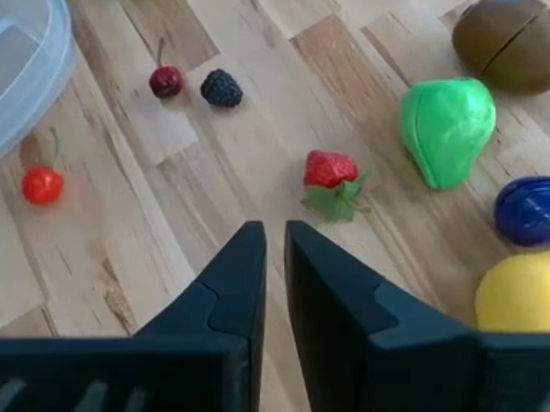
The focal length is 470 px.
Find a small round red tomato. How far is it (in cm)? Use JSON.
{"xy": [42, 183], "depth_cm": 30.3}
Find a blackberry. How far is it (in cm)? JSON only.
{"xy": [221, 88], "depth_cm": 30.2}
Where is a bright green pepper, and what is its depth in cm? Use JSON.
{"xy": [448, 128], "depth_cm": 24.4}
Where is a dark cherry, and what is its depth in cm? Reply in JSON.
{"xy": [165, 82], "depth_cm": 31.3}
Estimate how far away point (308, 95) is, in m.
0.307
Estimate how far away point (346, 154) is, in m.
0.290
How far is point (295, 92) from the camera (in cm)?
31.0
